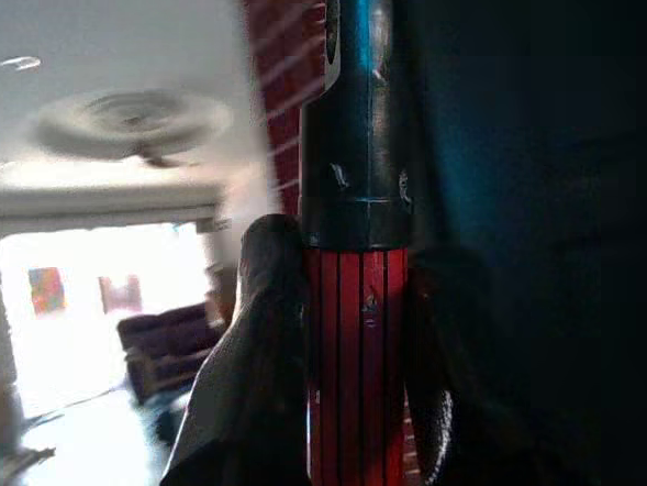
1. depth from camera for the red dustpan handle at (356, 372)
In camera coordinates, the red dustpan handle at (356, 372) has a depth of 84 mm.
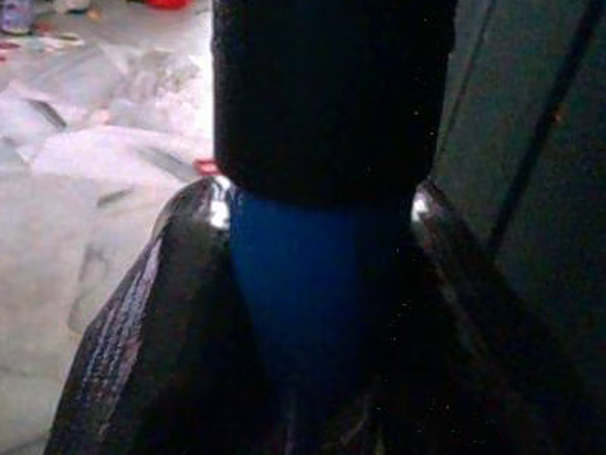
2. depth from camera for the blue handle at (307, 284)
In camera coordinates, the blue handle at (307, 284) has a depth of 64 mm.
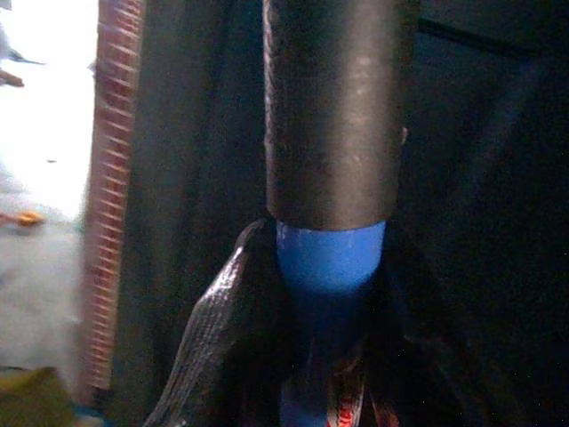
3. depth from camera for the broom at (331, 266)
In camera coordinates, the broom at (331, 266) has a depth of 63 mm.
